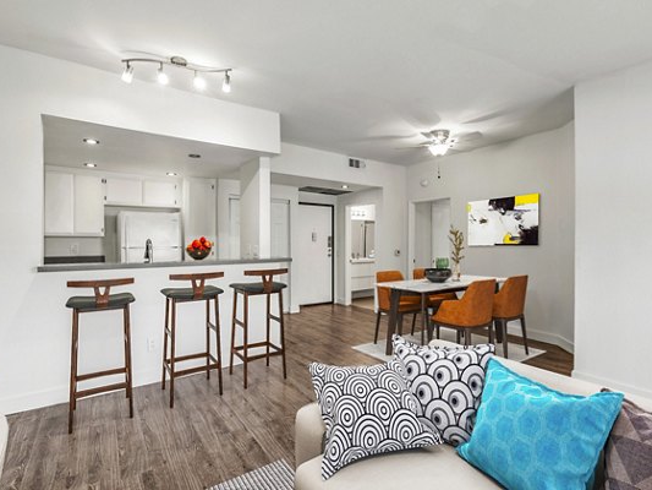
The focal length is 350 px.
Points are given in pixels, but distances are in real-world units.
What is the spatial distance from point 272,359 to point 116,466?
6.16 ft

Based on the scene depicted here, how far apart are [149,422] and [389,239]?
4748 millimetres

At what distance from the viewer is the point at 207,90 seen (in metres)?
3.19

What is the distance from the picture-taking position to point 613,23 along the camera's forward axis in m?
2.32

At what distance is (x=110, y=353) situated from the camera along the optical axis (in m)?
2.86

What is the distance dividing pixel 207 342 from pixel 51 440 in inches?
48.5

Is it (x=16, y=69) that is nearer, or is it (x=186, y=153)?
(x=16, y=69)

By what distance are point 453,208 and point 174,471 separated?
16.6ft

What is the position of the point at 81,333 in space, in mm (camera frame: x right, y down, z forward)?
(-1978, 716, 2738)

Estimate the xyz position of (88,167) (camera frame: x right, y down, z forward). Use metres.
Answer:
(-3.18, -1.04, 4.54)

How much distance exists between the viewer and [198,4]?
206cm

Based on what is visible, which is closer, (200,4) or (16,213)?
(200,4)

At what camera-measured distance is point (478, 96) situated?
343cm

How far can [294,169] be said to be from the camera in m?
5.11

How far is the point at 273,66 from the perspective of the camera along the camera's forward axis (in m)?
2.82

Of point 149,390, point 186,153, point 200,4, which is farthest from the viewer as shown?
point 186,153

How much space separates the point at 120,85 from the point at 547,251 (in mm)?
5062

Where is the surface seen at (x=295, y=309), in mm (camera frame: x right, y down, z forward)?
(-551, 1144, 6151)

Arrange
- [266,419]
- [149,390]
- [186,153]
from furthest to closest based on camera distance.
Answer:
1. [186,153]
2. [149,390]
3. [266,419]

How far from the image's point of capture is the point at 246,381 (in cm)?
300

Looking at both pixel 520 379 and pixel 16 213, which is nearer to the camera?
pixel 520 379

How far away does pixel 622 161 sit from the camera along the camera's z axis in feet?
9.64

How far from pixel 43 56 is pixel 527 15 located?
3463mm
